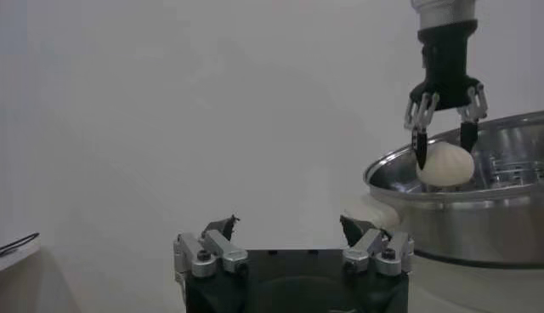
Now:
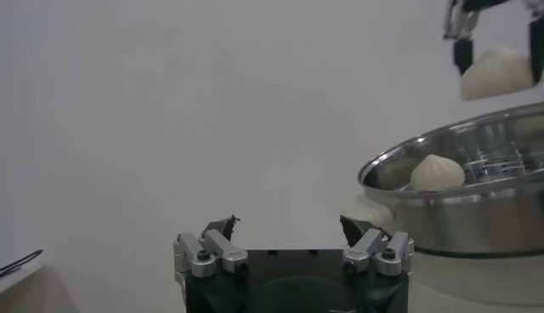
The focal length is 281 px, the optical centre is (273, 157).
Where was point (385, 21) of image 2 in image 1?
[399, 18]
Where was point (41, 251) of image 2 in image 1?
[38, 234]
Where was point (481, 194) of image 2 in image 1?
[494, 200]
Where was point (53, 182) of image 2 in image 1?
[55, 166]
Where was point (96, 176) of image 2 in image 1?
[98, 162]
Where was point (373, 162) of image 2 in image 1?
[380, 162]
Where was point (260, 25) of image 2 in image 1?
[271, 17]
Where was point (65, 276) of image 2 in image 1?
[62, 260]
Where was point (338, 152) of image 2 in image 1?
[344, 151]
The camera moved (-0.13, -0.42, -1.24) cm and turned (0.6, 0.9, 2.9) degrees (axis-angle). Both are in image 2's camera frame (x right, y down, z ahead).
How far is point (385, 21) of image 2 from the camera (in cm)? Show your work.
Same point in image 1: (399, 18)
Lens distortion: small
Corrected for the turn = (399, 18) rotated by (-0.6, -0.9, -2.9) degrees = (386, 17)
Shift in y = 17 - 21 = -4 px, too small to triangulate
Estimated depth ~ 64.1 cm
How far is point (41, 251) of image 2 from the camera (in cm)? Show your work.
Same point in image 1: (38, 234)
Lens distortion: small
Corrected for the turn = (38, 234) rotated by (-0.6, -0.9, -2.9) degrees = (34, 250)
Shift in x = 34 - 41 = -7 px, too small to triangulate
Estimated depth ~ 61.8 cm
